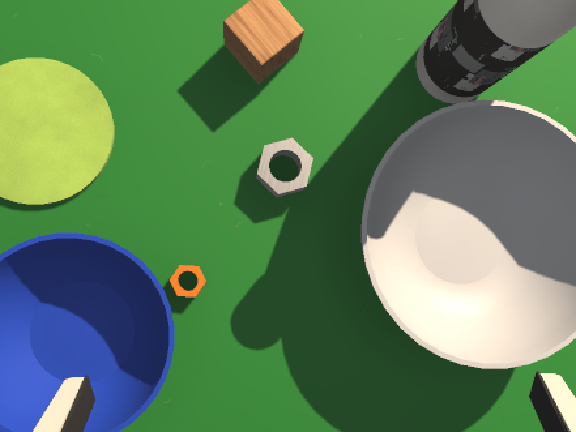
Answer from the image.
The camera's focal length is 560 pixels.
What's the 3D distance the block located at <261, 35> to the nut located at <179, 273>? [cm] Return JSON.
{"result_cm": 15.3}
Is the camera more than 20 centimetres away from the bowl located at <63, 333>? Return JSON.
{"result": true}
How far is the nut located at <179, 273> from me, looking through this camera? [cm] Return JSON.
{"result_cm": 34.5}
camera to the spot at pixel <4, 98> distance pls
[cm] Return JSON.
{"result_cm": 35.1}
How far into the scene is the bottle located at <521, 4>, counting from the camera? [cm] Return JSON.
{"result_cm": 26.4}
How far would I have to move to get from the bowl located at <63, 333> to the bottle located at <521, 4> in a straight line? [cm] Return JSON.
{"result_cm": 31.1}
